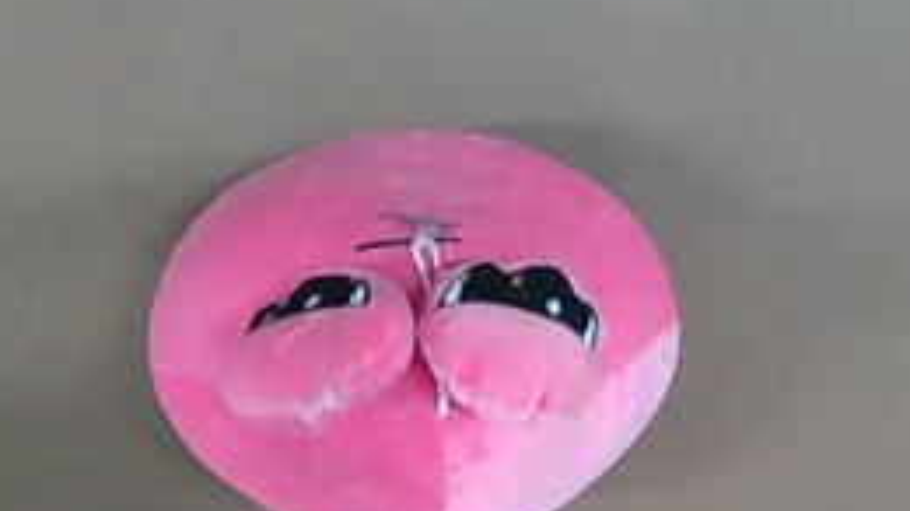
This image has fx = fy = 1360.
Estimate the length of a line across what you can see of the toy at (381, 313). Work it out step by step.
True span ≈ 16.7 cm
Edge pixels: (215, 202), (608, 464)
Apparent span = √((608 - 215)² + (464 - 202)²) = 472 px
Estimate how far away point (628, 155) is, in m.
0.56
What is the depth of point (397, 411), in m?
0.41
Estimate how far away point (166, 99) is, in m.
0.55
